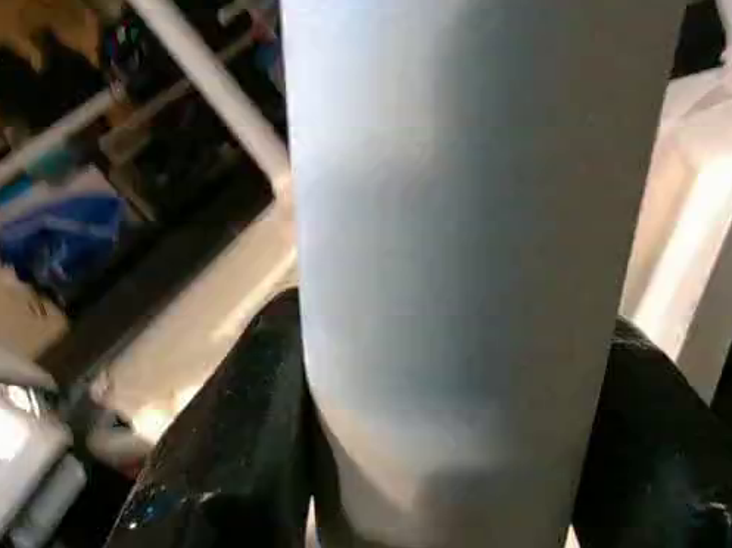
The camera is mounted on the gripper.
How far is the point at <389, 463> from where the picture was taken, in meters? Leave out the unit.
0.064

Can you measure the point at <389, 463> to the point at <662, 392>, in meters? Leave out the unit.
0.032

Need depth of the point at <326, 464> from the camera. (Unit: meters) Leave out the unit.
0.069

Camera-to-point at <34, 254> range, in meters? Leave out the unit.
1.374

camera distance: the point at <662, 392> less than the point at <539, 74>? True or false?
false

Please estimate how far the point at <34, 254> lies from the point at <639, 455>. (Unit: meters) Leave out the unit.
1.533

